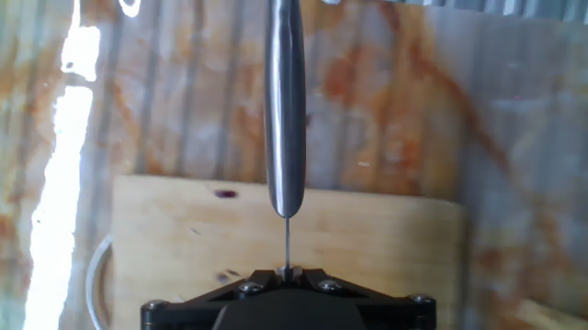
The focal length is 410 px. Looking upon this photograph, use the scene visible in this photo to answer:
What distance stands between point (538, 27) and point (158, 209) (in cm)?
41.1

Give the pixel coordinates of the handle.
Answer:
(286, 109)

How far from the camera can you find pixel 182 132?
16.59 inches

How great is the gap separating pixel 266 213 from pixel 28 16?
0.31m

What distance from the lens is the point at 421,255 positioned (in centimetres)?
40.0

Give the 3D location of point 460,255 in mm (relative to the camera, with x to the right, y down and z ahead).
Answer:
(164, 94, 418)

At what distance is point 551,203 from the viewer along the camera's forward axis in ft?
1.35

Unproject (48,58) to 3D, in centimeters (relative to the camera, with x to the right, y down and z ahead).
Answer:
(-25.2, -10.5, 42.2)

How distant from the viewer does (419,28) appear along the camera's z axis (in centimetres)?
41.1

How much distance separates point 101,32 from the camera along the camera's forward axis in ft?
1.38

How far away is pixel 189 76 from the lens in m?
0.42

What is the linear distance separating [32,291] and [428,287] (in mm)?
401

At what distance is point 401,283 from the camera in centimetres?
40.1

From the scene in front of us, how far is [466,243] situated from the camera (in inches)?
16.42

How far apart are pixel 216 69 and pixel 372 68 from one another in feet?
0.51
